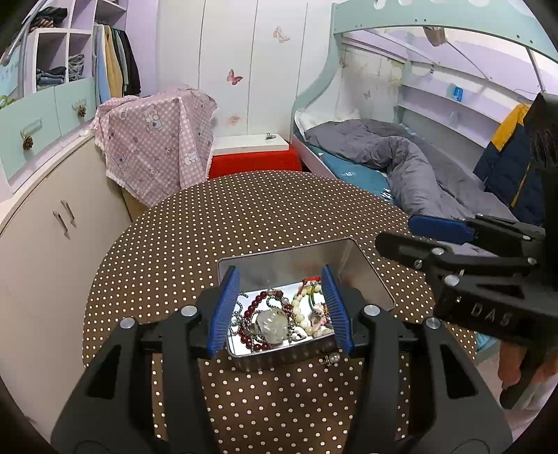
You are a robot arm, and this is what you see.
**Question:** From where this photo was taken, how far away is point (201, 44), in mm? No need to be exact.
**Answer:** 1112 millimeters

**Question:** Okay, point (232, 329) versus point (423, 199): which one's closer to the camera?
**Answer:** point (232, 329)

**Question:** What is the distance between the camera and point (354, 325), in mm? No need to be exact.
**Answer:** 67 millimeters

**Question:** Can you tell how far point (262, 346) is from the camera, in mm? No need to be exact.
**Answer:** 180 millimeters

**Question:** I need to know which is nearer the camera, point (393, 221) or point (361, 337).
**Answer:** point (361, 337)

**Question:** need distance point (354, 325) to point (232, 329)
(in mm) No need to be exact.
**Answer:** 165 millimeters

